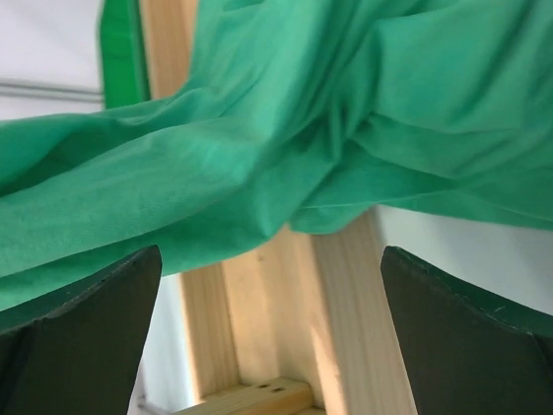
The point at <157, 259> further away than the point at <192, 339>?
no

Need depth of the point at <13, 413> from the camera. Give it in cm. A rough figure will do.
7

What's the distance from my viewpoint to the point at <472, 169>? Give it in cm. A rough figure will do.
17

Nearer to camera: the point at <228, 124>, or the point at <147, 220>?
point at <147, 220>

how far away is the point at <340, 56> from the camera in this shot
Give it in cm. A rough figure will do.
17

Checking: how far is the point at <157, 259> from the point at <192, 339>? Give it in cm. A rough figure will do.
27

